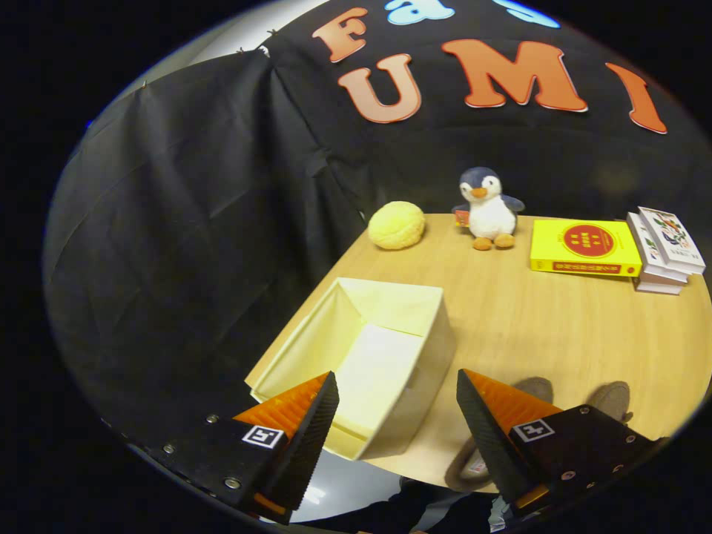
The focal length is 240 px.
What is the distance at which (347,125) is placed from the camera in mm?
830

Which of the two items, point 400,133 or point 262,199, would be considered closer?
point 400,133

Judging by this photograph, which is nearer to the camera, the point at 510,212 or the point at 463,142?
the point at 510,212

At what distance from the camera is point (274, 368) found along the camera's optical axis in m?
0.332

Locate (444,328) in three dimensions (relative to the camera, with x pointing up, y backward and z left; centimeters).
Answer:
(-9.6, -30.6, -11.9)

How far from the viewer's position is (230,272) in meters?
0.824

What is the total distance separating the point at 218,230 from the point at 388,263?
2.031 feet

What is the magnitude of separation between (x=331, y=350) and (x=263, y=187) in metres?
0.764

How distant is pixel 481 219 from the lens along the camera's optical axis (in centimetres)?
51.9

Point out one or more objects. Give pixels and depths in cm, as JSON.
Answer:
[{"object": "wooden table", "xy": [555, 326], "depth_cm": 31.2}, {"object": "yellow book", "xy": [584, 248], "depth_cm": 33.8}, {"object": "penguin plush", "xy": [490, 209], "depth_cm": 49.8}, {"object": "yellow ball-shaped plush", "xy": [396, 225], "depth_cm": 63.4}, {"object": "cream fabric storage box", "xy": [385, 349], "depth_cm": 44.0}]

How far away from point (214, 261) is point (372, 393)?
728 millimetres

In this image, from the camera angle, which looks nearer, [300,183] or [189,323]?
[189,323]

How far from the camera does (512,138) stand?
49.7 cm

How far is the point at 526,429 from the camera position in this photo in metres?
0.051

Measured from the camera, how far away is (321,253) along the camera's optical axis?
108.5 centimetres

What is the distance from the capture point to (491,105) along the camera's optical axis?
45.9 centimetres

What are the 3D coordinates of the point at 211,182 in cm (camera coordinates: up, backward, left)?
(35.3, -72.4, 53.8)

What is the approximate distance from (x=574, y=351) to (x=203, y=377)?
3.707 ft
